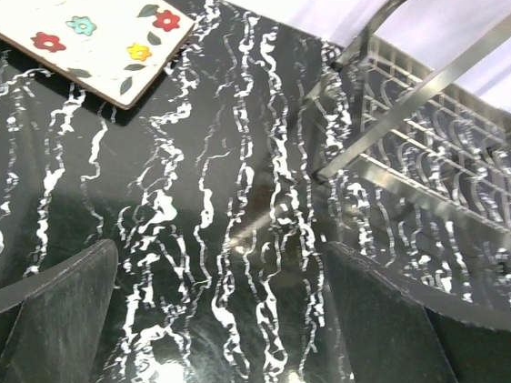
Tell me whether the square beige floral plate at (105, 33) is left or right of the end effector.
Left.
What's the along-axis gap between the gripper tips and the square beige floral plate?
39.7 cm.
